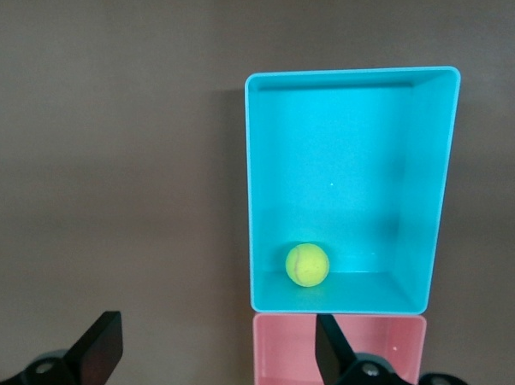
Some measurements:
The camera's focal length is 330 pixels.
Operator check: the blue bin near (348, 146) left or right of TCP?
I'm going with right.

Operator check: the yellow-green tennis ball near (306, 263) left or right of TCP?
I'm going with right.

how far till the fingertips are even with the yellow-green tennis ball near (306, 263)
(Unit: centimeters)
Roughly 31.9 cm ahead of the tips.

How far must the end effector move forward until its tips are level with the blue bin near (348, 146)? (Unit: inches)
Something like 13.2 in.

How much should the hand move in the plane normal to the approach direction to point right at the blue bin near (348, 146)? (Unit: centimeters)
In gripper coordinates, pointing the fingers straight at the blue bin near (348, 146) calls for a shift of 16.9 cm to the right and 10.2 cm up.

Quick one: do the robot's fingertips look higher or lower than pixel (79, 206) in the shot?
The robot's fingertips are lower in the shot.

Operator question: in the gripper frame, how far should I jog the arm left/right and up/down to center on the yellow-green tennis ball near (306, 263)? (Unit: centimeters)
Go 10.7 cm to the right and 7.0 cm down.

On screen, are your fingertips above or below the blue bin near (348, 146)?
The fingertips appear below the blue bin near (348, 146) in the photo.

